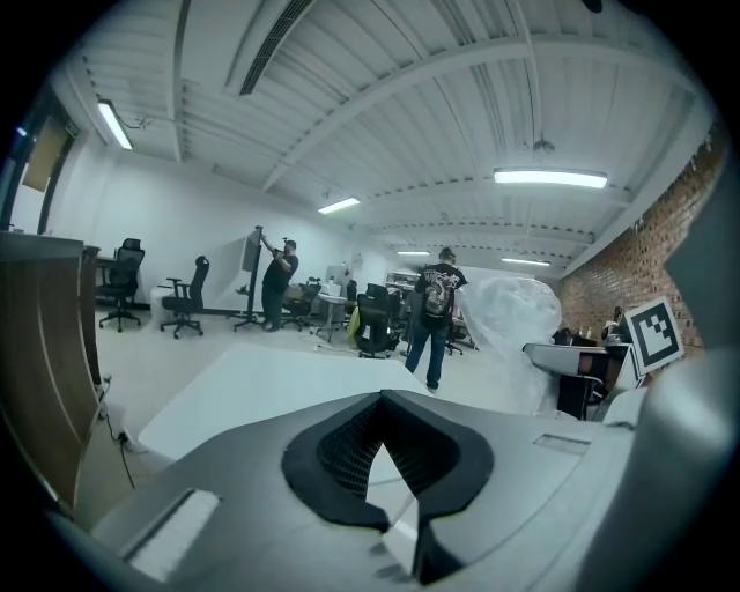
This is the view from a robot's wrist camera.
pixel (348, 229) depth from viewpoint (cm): 449.5
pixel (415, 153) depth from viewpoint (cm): 172.1
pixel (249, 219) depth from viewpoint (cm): 283.4
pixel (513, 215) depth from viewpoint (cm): 231.6
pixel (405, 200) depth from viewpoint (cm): 266.4
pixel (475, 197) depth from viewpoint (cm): 224.2
